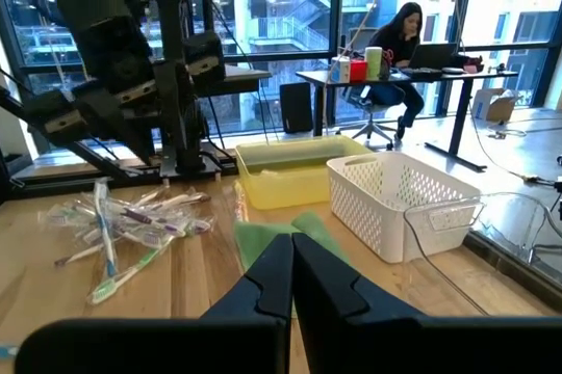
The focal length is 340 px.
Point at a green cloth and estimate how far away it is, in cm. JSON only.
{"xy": [253, 234], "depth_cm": 48.0}
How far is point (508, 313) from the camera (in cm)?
35.9
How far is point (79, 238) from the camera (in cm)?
50.5
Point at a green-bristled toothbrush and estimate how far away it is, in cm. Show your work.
Position in the image: (107, 287)
Edges: (89, 301), (160, 251)
Apparent span = sqrt((160 - 89)^2 + (301 - 251)^2) = 87 px
True span ≈ 10.6 cm
Depth = focal length * true span / apparent span = 340 * 10.6 / 87 = 41.4 cm
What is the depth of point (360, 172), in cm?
57.4
